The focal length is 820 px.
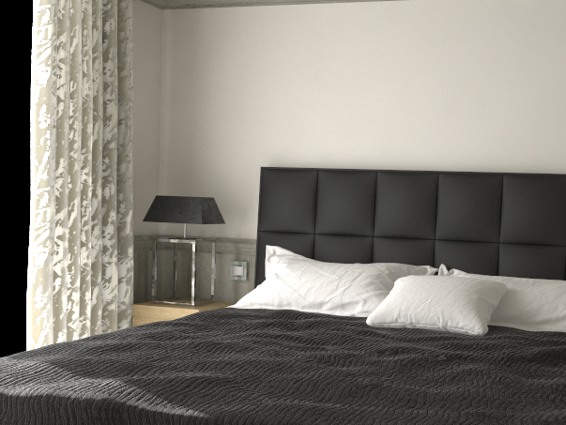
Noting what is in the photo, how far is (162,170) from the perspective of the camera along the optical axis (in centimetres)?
589

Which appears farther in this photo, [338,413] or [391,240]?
[391,240]

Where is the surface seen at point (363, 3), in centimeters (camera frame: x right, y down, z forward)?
(52, -133, 528)

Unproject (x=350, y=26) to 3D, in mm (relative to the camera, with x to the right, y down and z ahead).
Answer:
(440, -1188, 5312)

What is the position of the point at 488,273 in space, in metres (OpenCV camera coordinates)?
(1.22, 0.36, 4.78)

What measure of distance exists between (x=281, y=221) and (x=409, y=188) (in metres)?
0.89

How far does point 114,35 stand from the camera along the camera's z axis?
516 centimetres

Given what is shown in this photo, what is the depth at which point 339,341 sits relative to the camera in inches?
144

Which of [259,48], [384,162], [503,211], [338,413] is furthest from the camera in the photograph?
[259,48]

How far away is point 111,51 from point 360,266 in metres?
1.98

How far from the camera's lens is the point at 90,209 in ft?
16.5

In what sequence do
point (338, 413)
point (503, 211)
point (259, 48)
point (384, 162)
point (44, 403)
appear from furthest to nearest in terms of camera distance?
1. point (259, 48)
2. point (384, 162)
3. point (503, 211)
4. point (44, 403)
5. point (338, 413)

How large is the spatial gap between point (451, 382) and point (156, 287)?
339cm

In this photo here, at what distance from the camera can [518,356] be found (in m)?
3.26

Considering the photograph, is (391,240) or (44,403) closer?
(44,403)

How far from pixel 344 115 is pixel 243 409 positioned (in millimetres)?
3160

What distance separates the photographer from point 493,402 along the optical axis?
8.33ft

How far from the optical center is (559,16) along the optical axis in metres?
4.76

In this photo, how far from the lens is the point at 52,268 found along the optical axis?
15.6ft

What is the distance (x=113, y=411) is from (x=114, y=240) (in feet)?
8.94

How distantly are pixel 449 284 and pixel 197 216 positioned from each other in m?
1.80

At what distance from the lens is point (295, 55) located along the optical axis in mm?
5470

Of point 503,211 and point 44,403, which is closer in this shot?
point 44,403
